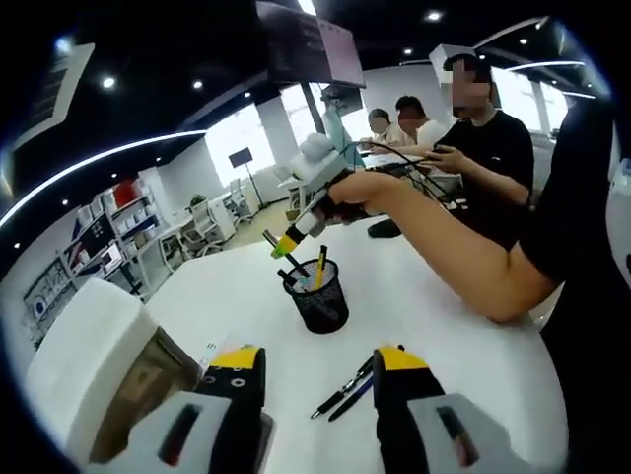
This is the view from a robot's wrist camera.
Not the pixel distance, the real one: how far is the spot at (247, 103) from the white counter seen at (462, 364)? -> Measured in 3D, the distance from the spot at (247, 103) to the white counter seen at (462, 364) is 5153 millimetres.
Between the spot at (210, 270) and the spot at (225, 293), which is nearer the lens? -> Of the spot at (225, 293) and the spot at (210, 270), the lower depth value goes to the spot at (225, 293).
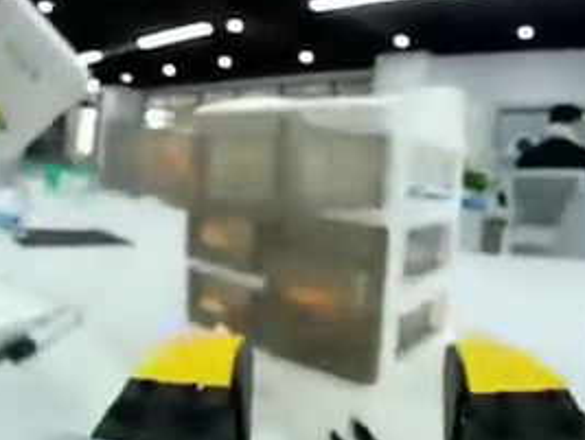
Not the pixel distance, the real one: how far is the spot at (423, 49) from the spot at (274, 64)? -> Measured in 3D, the distance from the spot at (423, 49) to the spot at (274, 64) is 1909 millimetres.
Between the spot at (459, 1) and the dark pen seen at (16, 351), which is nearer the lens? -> Of the dark pen seen at (16, 351) and the spot at (459, 1), the lower depth value goes to the dark pen seen at (16, 351).
